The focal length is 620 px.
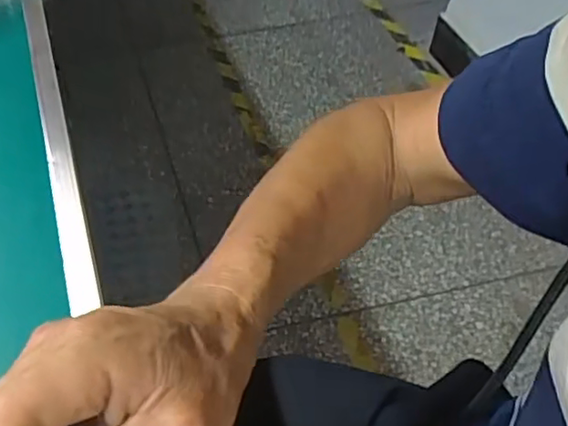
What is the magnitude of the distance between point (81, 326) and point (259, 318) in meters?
0.089

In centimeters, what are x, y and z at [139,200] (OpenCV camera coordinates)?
(-28.3, -2.5, 117.3)

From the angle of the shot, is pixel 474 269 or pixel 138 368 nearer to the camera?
pixel 138 368

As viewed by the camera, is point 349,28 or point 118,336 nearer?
point 118,336

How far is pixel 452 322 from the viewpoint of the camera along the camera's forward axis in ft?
4.048

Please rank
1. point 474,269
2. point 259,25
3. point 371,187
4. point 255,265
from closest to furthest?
point 255,265 → point 371,187 → point 474,269 → point 259,25

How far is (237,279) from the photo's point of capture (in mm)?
266

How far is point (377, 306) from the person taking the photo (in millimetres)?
1248

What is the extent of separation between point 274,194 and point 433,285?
102.7 cm

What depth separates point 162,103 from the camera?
1.584m

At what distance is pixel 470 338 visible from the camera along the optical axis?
47.69 inches

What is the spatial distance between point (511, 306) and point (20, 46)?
1.042 metres

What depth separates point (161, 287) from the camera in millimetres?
1077

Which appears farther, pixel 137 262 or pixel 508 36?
pixel 508 36

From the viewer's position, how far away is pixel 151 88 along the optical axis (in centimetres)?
157.6

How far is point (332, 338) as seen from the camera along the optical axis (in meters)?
1.185

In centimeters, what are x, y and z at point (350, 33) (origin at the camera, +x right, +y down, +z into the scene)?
(19.2, -54.4, 194.0)

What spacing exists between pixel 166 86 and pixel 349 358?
0.868 m

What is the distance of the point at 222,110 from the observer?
161.5 cm

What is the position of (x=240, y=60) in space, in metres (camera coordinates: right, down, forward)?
(-0.130, -0.429, 1.756)

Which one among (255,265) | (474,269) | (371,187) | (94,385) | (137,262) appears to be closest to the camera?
(94,385)

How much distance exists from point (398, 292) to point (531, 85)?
99.4cm

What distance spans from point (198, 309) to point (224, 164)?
4.115 ft
